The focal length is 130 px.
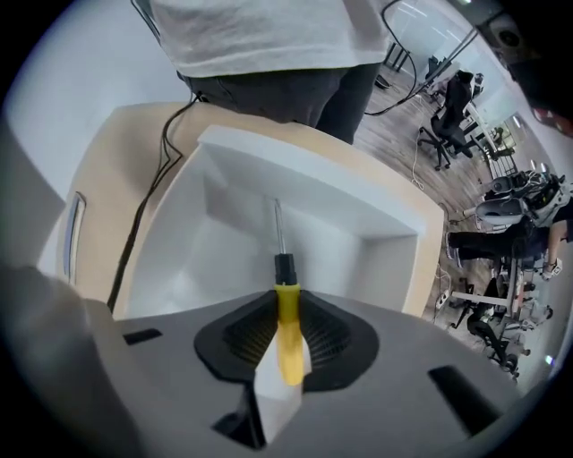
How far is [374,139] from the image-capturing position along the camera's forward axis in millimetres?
1075

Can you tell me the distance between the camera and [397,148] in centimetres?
108.7

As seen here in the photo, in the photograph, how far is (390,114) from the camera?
1.181m

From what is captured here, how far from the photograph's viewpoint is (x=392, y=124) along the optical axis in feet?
3.766

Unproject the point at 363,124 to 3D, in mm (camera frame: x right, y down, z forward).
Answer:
(788, -1029, 1100)

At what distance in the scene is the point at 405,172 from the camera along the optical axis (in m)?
1.040

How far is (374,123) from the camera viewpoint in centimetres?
111.9

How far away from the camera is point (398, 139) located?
1112 mm

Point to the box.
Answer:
(363, 220)

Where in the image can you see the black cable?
(138, 222)

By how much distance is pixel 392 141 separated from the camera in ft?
3.593

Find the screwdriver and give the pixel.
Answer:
(285, 267)
